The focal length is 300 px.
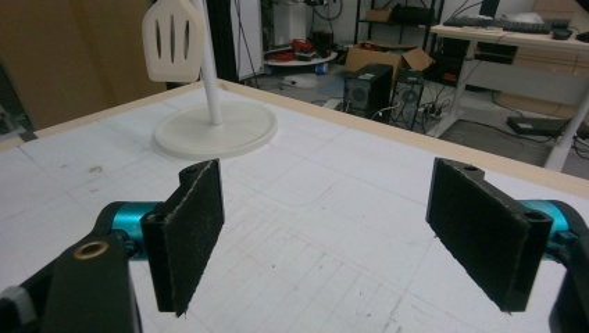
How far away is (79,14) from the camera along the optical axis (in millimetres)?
1489

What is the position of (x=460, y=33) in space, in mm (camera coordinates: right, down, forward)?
(746, -594, 1345)

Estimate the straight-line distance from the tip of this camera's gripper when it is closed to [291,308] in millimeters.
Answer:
179

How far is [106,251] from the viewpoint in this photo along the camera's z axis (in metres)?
0.060

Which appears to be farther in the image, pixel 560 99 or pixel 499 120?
pixel 499 120

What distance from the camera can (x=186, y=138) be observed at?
486 mm

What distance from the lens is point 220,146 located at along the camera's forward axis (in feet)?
1.514

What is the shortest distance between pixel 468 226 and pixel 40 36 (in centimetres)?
189.0

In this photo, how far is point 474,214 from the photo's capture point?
0.267 ft

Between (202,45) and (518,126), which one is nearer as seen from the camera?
(202,45)

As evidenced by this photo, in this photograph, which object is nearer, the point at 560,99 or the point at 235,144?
the point at 235,144

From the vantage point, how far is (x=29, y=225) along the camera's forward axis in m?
0.337

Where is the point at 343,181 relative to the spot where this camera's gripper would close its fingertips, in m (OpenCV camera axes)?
(0.056, 0.013, 0.287)

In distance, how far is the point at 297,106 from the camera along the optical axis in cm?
63.8

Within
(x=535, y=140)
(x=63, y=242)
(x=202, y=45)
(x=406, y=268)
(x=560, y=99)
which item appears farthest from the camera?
(x=535, y=140)

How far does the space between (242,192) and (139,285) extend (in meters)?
0.154

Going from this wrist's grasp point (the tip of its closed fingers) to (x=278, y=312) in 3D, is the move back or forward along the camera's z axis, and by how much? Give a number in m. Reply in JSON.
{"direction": "forward", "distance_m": 0.135}

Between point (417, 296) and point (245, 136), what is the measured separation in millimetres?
333

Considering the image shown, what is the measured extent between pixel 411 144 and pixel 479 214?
0.444 m

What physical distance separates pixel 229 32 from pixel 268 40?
6.274 feet

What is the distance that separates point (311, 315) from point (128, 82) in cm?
192.0

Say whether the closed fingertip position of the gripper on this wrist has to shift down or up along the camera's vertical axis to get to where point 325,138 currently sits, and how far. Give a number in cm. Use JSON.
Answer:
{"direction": "up", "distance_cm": 5.3}

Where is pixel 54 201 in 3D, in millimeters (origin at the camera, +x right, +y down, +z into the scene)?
(-296, 44, 370)

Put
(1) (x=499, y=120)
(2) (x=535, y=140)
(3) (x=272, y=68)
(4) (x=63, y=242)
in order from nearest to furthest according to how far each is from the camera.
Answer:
1. (4) (x=63, y=242)
2. (2) (x=535, y=140)
3. (1) (x=499, y=120)
4. (3) (x=272, y=68)

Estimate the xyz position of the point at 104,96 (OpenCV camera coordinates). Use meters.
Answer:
(-1.060, -0.390, 1.678)

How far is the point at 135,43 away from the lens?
174.8 centimetres

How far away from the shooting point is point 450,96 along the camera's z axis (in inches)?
94.26
